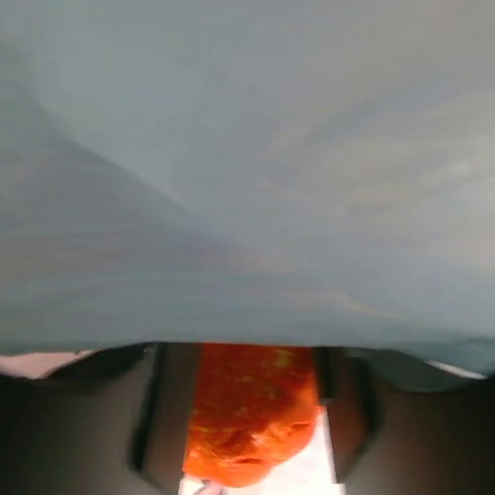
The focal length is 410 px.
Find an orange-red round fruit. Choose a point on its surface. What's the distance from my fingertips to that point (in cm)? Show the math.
Where the fingertips would meet: pixel (256, 295), depth ≈ 14.9 cm
Orange-red round fruit: pixel (255, 413), depth ≈ 10.9 cm
Ahead = object depth − fingertip depth = 10.9 − 14.9 = -4.0 cm
Right of the fingertips ≈ 0.0 cm
Down from the fingertips ≈ 2.7 cm
Straight-line distance = √(ahead² + right² + down²) = √((-4.0)² + 0.0² + 2.7²) = 4.8 cm
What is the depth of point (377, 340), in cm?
9.0
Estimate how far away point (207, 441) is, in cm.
10.9
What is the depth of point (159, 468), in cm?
8.7
